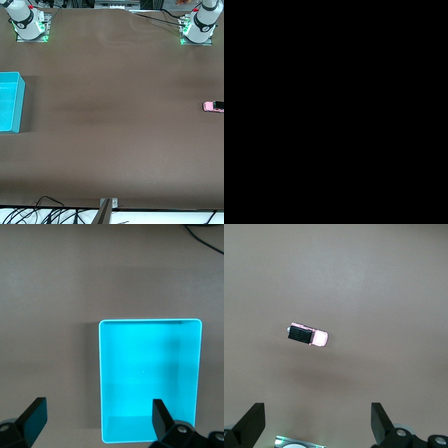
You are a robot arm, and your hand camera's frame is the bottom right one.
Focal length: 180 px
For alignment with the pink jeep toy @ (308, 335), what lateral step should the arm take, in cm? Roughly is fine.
6 cm to the left
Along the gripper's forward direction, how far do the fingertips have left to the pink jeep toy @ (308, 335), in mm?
about 413 mm
